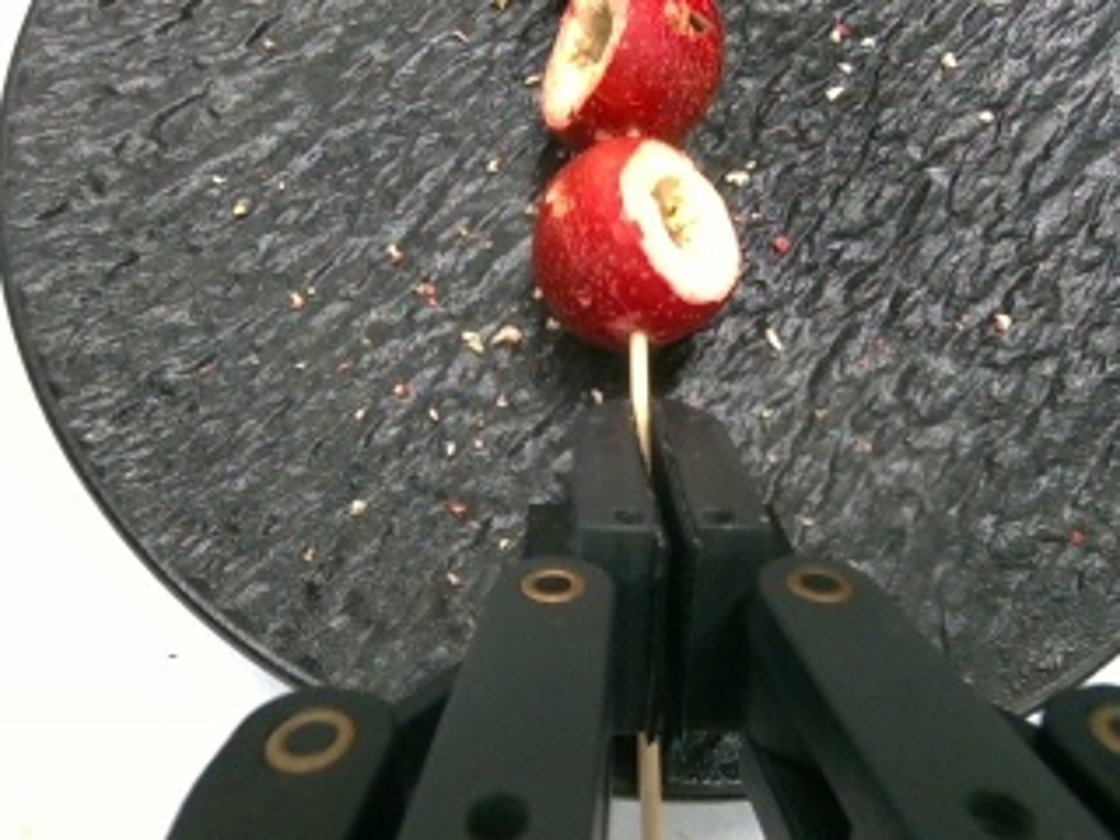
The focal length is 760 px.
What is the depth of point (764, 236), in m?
0.134
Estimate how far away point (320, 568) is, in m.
0.101
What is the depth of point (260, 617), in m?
0.096
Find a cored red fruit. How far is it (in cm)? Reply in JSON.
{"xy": [631, 236], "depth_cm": 8.7}
